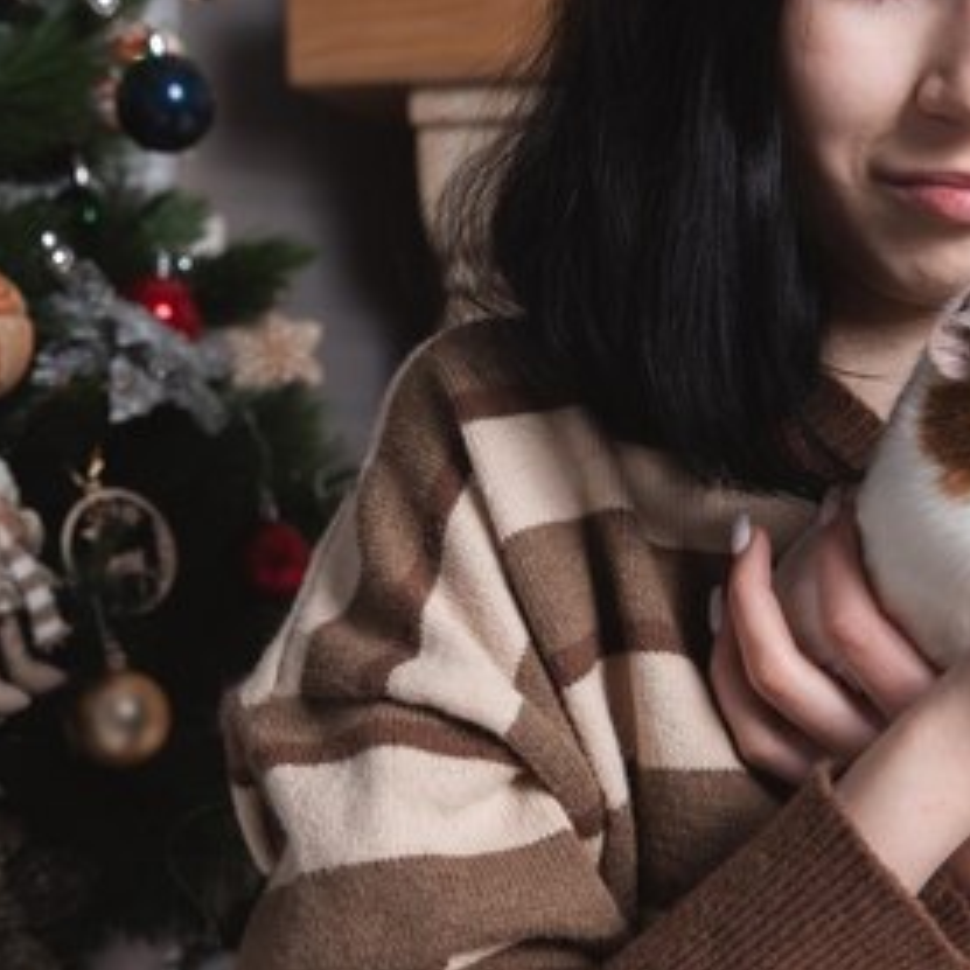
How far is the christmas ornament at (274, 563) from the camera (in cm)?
122.5
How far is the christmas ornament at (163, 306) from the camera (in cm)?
123.6
